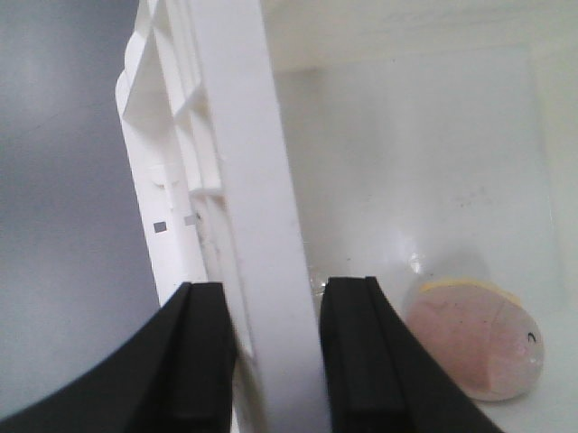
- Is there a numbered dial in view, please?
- No, there isn't.
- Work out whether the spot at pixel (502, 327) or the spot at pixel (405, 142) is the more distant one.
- The spot at pixel (405, 142)
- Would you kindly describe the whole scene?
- A pale, shallow container takes up much of the view, with its thick white rim running down the photo between two black gripper fingers. A rounded pink object lies inside it at the lower right. A plain grey-blue surface is visible on the left.
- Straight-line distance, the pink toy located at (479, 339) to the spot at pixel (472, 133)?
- 19.1 cm
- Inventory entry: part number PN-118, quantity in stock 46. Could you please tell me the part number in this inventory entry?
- The part number is PN-118.
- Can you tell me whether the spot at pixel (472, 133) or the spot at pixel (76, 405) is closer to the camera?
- The spot at pixel (76, 405)
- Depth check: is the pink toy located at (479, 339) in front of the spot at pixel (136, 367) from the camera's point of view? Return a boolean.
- False
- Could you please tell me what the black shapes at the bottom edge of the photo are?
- Most likely the gripper's fingers.
